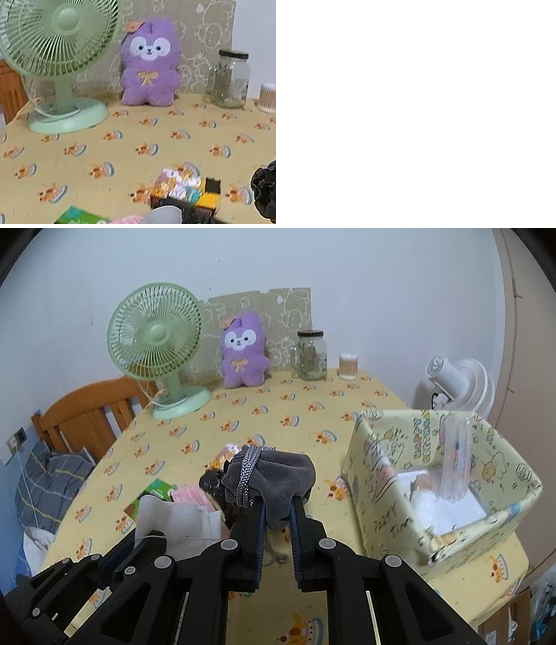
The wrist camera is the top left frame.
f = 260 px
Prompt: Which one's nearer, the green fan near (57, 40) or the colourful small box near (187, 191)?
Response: colourful small box

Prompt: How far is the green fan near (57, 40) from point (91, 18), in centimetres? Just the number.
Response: 6.7

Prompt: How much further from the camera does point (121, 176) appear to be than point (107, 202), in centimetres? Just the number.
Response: 5.3

